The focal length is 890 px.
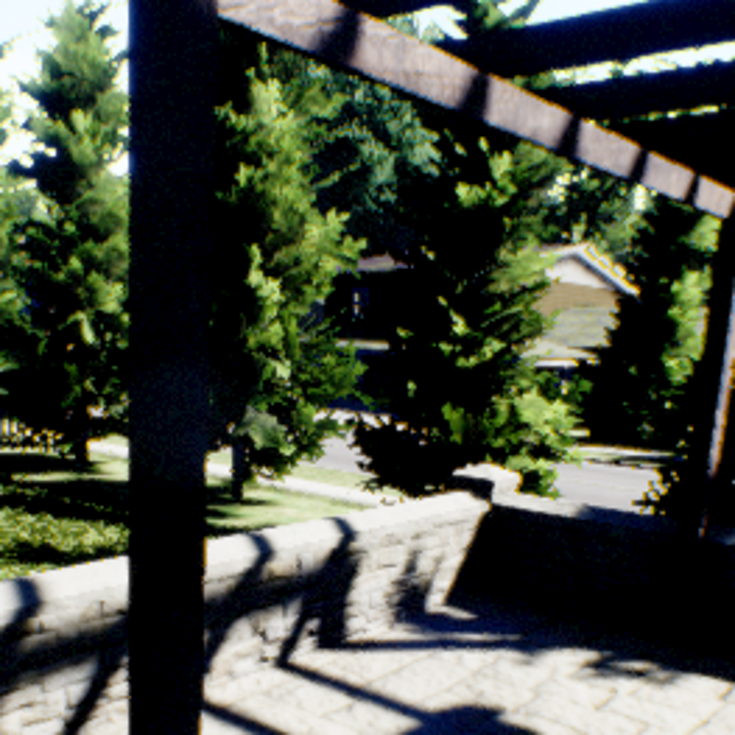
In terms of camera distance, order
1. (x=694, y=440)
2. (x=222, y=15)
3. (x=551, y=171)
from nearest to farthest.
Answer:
1. (x=222, y=15)
2. (x=694, y=440)
3. (x=551, y=171)

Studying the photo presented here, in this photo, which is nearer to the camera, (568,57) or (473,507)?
(568,57)

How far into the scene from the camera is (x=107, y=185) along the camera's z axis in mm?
21359

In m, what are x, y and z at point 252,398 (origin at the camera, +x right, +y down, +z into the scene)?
(-2.14, 0.65, 16.52)

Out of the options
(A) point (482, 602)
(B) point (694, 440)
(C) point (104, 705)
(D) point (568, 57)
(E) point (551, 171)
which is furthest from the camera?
(E) point (551, 171)

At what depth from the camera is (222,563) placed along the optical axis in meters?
4.92

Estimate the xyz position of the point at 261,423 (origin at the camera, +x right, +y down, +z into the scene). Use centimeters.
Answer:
(-213, 119, 1769)

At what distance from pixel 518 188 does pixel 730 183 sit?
8.47 metres

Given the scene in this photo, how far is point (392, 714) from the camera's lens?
4.76 m

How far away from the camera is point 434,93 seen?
3398 mm

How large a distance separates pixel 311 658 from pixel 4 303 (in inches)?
830

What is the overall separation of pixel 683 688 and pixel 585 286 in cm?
5202

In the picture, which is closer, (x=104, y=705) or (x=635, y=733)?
(x=104, y=705)

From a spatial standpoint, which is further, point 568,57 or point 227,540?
point 227,540

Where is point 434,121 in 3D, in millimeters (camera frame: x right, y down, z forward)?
(968, -3620, 14831)

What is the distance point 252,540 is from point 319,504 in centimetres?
1374

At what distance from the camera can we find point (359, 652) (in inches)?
225

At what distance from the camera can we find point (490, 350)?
14.4m

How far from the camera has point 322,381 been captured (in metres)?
19.3

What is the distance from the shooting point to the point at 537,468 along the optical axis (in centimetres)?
1433

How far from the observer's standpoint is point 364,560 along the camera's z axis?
6.06m

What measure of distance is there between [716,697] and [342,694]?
2306 mm

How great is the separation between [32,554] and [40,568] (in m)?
0.79
